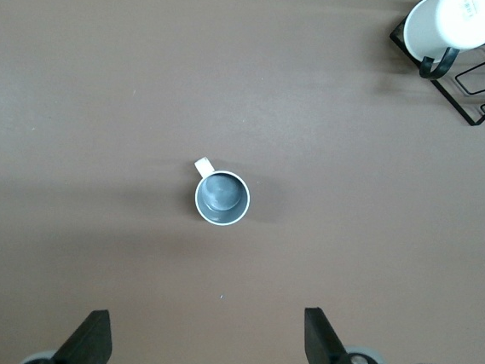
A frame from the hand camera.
How far ahead, along the approach direction, is the cup seen at <222, 197> from the gripper fingers in cm?
~43 cm
